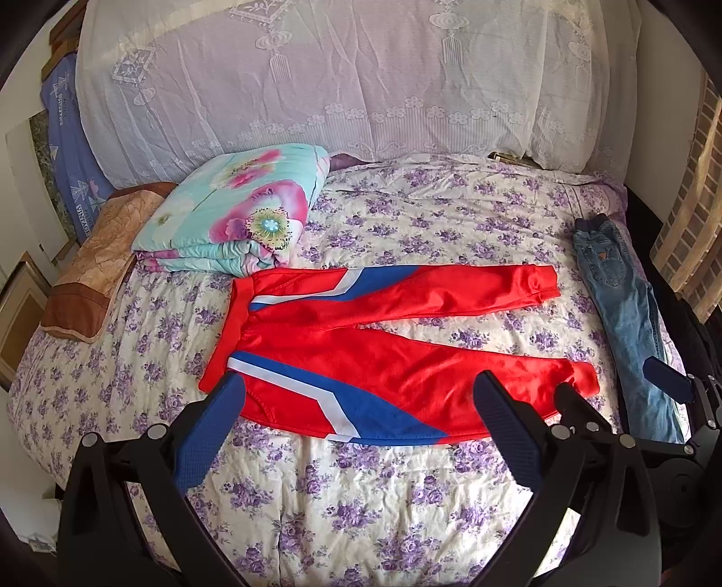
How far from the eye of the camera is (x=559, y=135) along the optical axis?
52.5cm

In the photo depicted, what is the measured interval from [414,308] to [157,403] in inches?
18.57

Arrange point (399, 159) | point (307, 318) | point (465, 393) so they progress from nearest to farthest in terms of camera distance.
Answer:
1. point (465, 393)
2. point (307, 318)
3. point (399, 159)

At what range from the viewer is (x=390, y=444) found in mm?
329

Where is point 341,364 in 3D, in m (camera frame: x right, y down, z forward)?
(-0.026, 0.102, 0.410)

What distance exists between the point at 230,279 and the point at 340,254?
23.7cm

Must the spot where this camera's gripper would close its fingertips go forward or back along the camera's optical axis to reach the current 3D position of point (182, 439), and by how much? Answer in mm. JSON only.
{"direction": "back", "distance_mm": 62}

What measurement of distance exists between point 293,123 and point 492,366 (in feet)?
2.50

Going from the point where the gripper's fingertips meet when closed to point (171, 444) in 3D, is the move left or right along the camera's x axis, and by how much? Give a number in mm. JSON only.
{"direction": "left", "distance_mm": 61}

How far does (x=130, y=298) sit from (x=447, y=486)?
722 millimetres

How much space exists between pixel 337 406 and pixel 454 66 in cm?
77.4

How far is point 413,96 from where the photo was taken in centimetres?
57.1

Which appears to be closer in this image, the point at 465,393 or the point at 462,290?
the point at 465,393

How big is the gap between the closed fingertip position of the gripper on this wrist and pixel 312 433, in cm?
25.9

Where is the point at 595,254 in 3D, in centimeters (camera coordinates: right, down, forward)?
(58.4, -10.5, 49.2)

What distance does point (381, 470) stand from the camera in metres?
0.31

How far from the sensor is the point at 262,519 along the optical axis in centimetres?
25.5

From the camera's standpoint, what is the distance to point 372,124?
0.66 m

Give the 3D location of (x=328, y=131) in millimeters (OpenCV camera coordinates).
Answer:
(-86, -468, 684)

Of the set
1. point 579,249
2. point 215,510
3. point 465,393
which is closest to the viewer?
point 215,510

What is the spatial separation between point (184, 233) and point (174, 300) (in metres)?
0.14

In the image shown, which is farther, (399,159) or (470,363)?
(399,159)

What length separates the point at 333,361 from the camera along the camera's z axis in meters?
0.41

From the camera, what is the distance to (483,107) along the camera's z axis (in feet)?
1.74

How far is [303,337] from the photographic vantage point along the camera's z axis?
42.7 centimetres

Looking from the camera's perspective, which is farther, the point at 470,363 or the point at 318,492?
the point at 470,363

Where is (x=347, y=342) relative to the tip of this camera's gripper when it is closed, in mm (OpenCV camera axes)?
(-17, 37, 298)
